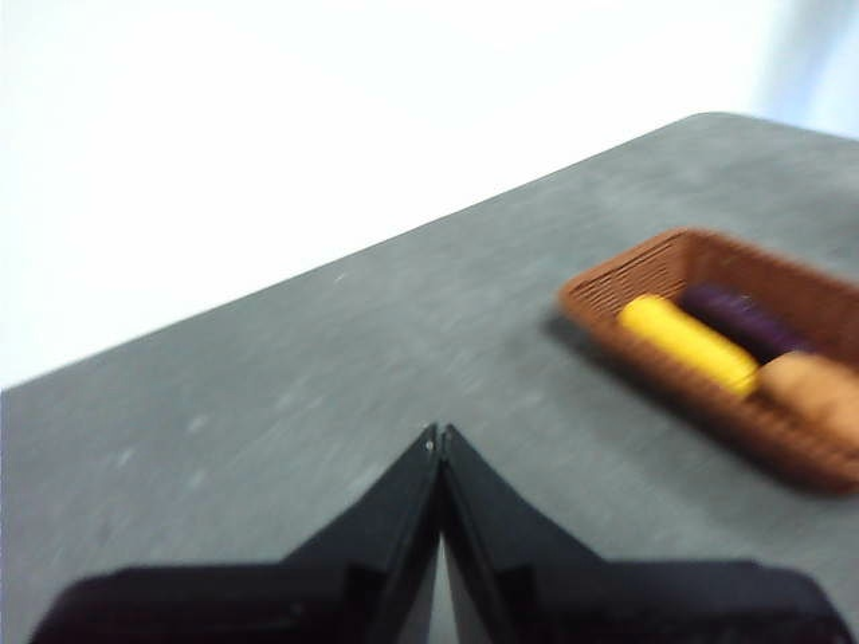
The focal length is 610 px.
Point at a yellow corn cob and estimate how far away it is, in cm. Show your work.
Position in the image: (648, 315)
Endpoints: (629, 303), (755, 381)
Apparent span = sqrt((755 - 629)**2 + (381 - 303)**2) = 148 px
Real span ~ 13.1 cm
Distance = focal length * real span / apparent span = 610 * 13.1 / 148 = 54.0 cm
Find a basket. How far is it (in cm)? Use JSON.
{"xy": [815, 302], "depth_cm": 51.9}
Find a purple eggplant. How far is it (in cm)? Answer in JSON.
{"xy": [729, 311], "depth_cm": 52.5}
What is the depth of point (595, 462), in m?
0.466
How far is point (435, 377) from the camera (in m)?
0.574
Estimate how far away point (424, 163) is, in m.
0.801
